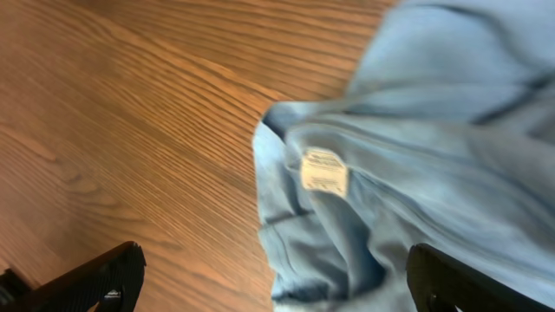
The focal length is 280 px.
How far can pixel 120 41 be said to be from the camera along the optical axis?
0.252 m

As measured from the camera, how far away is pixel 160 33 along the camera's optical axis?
0.234m

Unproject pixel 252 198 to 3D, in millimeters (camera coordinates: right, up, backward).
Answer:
(-17, -35, -223)

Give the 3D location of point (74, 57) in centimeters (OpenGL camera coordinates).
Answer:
(-20.0, 9.7, -27.7)

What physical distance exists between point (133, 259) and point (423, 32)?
0.165 meters

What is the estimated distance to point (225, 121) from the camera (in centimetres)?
22.2

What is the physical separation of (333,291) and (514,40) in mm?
175

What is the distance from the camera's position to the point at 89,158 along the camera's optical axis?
290 millimetres

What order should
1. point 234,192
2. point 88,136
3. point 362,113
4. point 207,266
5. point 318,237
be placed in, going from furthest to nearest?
point 88,136, point 207,266, point 234,192, point 318,237, point 362,113

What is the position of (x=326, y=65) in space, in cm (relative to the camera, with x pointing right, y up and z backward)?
(3.4, 5.9, -18.7)

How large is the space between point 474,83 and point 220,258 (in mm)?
220

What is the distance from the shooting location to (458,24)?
0.452ft

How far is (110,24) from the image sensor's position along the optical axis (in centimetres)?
25.3

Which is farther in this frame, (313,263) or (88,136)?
(88,136)

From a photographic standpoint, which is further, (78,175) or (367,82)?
(78,175)

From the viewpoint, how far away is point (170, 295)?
0.901 feet

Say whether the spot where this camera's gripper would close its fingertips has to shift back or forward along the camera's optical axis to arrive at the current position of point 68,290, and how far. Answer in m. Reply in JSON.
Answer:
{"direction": "back", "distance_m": 0.032}

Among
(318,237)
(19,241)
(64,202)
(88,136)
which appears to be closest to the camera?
(318,237)

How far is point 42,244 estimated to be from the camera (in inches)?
13.70

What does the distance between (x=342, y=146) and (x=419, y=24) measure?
0.074 metres

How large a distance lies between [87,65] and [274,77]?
0.199 metres

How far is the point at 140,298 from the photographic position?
0.294 metres

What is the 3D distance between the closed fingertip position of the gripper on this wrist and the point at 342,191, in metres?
0.084

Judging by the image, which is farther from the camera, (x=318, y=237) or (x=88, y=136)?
(x=88, y=136)

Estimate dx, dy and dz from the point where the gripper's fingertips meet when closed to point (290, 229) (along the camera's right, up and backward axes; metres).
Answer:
(0.011, -0.018, -0.106)

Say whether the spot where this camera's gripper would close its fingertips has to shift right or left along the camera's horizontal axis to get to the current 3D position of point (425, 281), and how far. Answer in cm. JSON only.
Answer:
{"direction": "right", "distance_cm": 4.7}

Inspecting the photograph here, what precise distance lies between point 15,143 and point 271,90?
0.342 m
